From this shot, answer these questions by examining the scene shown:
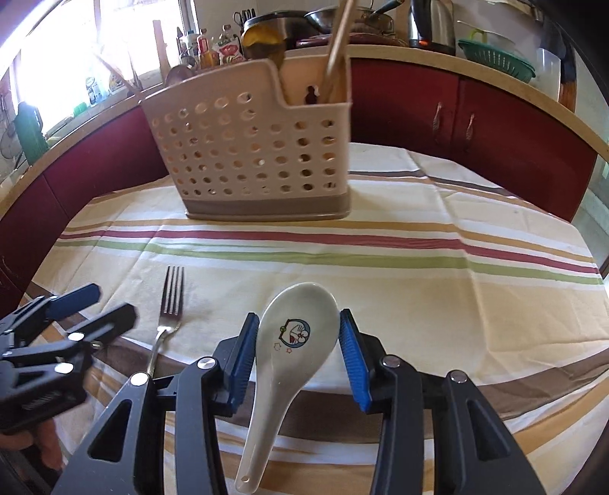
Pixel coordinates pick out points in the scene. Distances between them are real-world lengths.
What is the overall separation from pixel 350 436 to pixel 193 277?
165mm

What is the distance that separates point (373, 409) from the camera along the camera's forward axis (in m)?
0.062

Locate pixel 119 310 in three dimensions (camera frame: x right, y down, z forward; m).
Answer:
(-0.108, 0.030, 0.109)

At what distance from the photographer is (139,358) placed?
0.447ft

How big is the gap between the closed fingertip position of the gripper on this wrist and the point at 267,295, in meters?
0.044

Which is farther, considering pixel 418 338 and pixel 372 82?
pixel 372 82

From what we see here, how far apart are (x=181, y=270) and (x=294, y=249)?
0.102 m

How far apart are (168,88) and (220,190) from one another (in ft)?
0.361

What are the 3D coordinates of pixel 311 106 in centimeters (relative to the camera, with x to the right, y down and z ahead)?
(1.0, -10.8, 13.6)

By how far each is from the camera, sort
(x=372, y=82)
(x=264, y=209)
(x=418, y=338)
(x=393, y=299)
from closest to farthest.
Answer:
(x=418, y=338) → (x=393, y=299) → (x=264, y=209) → (x=372, y=82)

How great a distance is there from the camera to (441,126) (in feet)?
1.263

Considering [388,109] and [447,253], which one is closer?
[447,253]

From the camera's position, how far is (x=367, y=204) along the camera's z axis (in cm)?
22.1

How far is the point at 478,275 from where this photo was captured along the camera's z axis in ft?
0.490

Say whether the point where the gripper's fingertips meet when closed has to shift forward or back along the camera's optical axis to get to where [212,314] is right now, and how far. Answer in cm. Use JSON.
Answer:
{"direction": "forward", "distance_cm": 2.9}

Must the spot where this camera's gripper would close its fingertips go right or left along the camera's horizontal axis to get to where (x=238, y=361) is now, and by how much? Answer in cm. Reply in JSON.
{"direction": "left", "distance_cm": 2.3}

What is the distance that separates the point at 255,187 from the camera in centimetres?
19.6

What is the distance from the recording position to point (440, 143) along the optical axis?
41.5 cm

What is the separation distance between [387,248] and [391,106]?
476 mm

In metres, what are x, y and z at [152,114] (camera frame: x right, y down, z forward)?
(-0.130, -0.131, 0.147)

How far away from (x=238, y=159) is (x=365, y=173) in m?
0.169

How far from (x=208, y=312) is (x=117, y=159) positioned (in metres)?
0.660

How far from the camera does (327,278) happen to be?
168 millimetres

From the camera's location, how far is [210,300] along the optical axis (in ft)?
0.547

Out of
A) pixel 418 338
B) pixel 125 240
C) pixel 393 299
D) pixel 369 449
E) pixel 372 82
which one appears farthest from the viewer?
pixel 372 82

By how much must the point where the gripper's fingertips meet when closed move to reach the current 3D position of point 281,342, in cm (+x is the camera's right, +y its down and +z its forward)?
(-0.8, 0.0, -2.8)

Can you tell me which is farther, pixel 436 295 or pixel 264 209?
pixel 264 209
